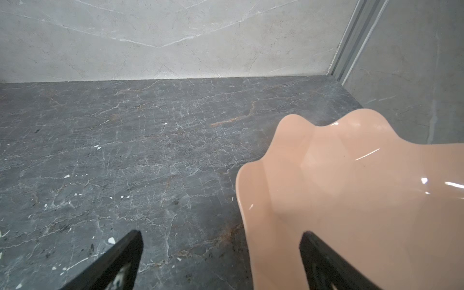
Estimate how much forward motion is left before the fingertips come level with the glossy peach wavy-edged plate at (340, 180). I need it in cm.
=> It's 9.1 cm.
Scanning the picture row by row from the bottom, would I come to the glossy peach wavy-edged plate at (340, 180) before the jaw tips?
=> No.
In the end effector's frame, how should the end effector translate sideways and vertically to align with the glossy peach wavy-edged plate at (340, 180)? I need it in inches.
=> To center the glossy peach wavy-edged plate at (340, 180) on the tool axis, the gripper moves 5.6 in to the right and 1.3 in down.
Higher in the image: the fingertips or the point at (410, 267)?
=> In the image, the fingertips appear higher than the point at (410, 267).
